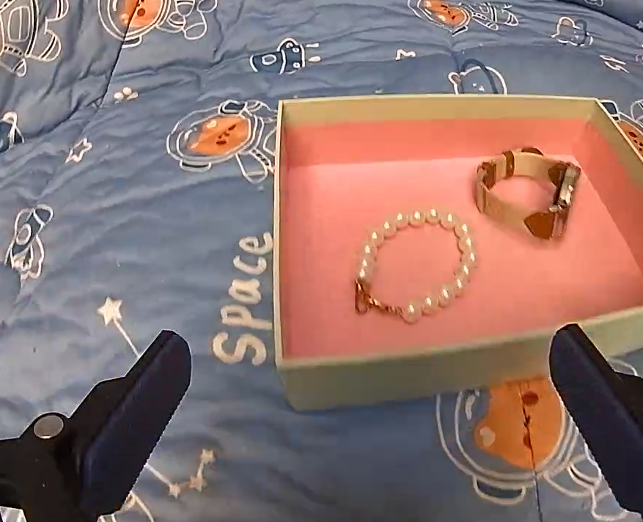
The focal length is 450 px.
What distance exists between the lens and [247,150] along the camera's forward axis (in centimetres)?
27.5

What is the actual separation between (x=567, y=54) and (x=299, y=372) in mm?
334

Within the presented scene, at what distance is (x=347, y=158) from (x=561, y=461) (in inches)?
7.83

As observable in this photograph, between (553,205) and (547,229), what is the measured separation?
13mm

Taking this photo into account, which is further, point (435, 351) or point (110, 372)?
point (110, 372)

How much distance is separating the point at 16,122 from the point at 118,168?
12.7 centimetres

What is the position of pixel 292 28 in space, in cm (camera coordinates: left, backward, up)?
(2.9, -35.8, 20.2)

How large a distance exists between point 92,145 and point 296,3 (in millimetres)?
223

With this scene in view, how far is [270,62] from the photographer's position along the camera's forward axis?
1.126 ft

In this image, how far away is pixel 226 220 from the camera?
0.241 metres

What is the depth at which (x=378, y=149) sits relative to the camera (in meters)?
0.257

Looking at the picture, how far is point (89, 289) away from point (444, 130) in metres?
0.217

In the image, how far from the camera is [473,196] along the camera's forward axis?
246 mm

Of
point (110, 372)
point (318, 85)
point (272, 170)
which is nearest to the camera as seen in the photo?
point (110, 372)

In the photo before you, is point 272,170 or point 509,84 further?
point 509,84

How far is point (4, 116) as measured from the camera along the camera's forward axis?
284 millimetres

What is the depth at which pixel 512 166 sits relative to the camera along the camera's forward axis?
0.809ft

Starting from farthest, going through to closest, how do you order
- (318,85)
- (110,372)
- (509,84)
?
(318,85) → (509,84) → (110,372)

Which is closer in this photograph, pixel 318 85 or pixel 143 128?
pixel 143 128

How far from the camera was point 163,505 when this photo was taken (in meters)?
0.151

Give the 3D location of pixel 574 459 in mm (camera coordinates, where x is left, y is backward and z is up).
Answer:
(-102, -155, -88)

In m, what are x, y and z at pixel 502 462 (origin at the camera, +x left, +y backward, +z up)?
(-0.070, -0.159, -0.084)

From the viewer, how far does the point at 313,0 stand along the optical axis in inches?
14.43
